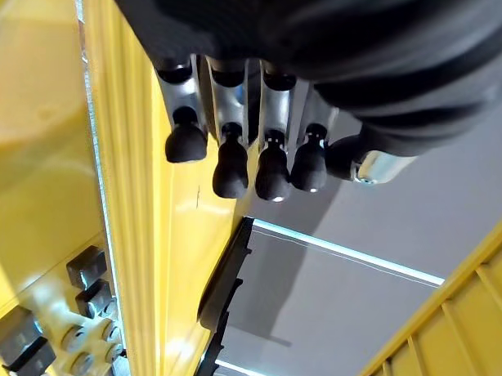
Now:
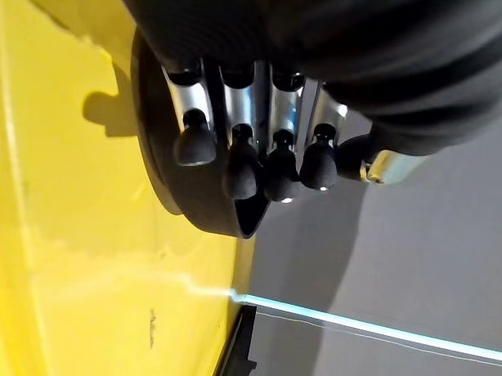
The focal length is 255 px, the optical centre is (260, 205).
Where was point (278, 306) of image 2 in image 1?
[272, 227]
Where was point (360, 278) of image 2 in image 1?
[343, 211]
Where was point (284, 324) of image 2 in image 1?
[275, 242]
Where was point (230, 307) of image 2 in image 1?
[235, 216]
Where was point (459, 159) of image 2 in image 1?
hidden
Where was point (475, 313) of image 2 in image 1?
[433, 248]
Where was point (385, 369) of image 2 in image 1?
[351, 283]
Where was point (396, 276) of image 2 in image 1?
[374, 212]
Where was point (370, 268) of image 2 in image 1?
[354, 203]
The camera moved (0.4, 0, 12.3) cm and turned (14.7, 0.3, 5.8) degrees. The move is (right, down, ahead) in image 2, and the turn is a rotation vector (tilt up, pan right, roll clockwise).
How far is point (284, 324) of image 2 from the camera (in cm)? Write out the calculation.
Match in image 1: (275, 242)
Lens distortion: small
Corrected for the turn = (275, 242) rotated by (-14.7, -0.3, -5.8) degrees = (282, 311)
Disparity in y = 311 − 324 = -13 px
Pixels from centre = 311 − 205 = 106 px
Depth = (focal length × move down − pixels from centre × move ahead) ÷ disparity = (255 × 0 − 106 × 12.3) ÷ (-13) = (0 − 1303.8) ÷ (-13) = -1303.8 ÷ (-13) = 100.3 cm
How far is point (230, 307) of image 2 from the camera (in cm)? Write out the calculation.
Match in image 1: (235, 216)
Lens distortion: small
Corrected for the turn = (235, 216) rotated by (-14.7, -0.3, -5.8) degrees = (237, 286)
Disparity in y = 286 − 307 = -21 px
Pixels from centre = 286 − 205 = 81 px
Depth = (focal length × move down − pixels from centre × move ahead) ÷ disparity = (255 × 0 − 81 × 12.3) ÷ (-21) = (0 − 996.3) ÷ (-21) = -996.3 ÷ (-21) = 47.4 cm
